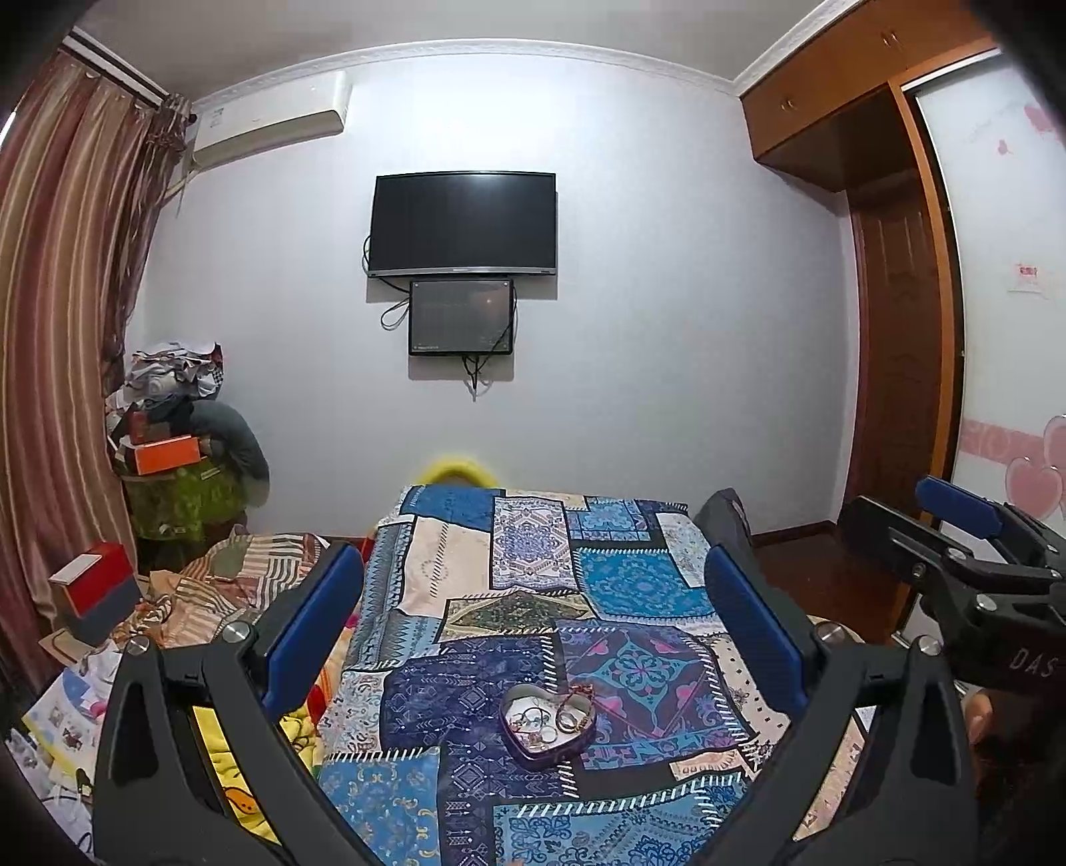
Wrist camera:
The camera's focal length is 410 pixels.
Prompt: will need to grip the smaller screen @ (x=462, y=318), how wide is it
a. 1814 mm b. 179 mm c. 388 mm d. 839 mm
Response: c. 388 mm

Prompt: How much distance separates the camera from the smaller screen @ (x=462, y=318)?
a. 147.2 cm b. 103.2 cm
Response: a. 147.2 cm

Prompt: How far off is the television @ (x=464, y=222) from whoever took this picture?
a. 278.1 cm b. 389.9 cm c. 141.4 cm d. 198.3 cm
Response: c. 141.4 cm

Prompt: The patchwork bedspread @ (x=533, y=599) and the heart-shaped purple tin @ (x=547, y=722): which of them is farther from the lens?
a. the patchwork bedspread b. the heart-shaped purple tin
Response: a. the patchwork bedspread

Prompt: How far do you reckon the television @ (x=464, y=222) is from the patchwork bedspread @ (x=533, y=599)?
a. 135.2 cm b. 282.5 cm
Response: a. 135.2 cm

